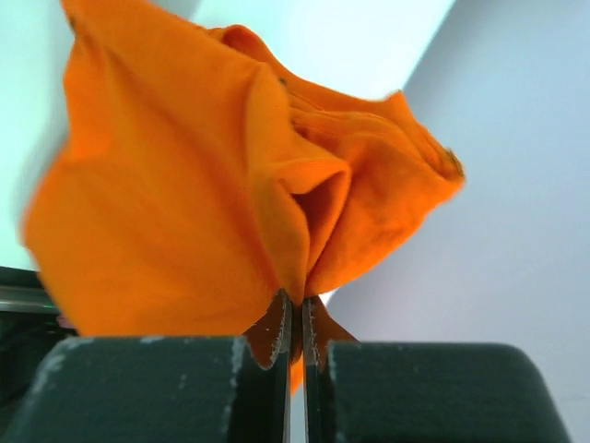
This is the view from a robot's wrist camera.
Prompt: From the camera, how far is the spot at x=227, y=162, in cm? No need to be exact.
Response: 19 cm.

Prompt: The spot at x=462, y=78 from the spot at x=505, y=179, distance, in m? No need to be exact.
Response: 0.14 m.

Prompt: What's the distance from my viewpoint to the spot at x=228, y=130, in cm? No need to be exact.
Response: 19 cm.

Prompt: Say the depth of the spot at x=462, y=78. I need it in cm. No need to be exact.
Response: 42 cm.

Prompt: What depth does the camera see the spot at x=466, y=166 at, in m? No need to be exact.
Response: 0.41 m.

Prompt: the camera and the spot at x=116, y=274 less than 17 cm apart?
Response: No.

